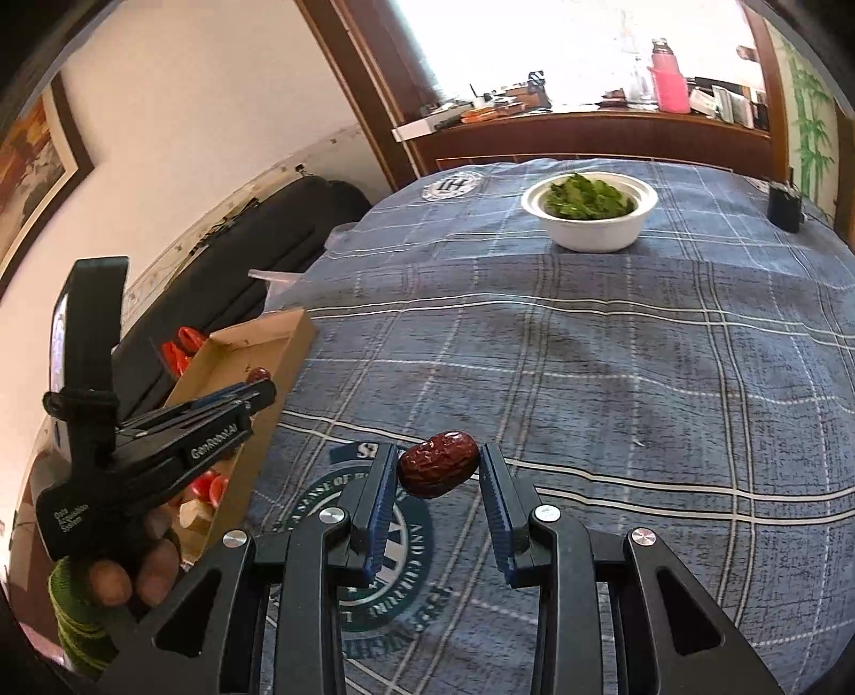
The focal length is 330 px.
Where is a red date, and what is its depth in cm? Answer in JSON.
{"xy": [437, 464], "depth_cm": 11.1}
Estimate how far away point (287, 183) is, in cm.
121.8
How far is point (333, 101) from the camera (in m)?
1.184
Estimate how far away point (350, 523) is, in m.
0.076
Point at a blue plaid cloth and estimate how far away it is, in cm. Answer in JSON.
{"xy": [669, 384], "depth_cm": 17.8}
